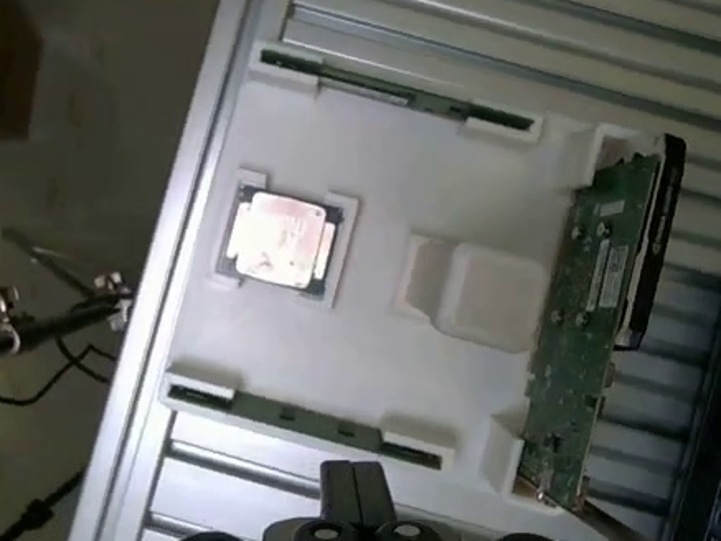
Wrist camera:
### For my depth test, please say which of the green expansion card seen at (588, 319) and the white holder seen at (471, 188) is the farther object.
The white holder

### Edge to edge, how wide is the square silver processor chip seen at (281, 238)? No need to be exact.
5cm

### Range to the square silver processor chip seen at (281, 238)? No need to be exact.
32cm

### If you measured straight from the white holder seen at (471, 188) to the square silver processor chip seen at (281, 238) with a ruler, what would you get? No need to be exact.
10cm

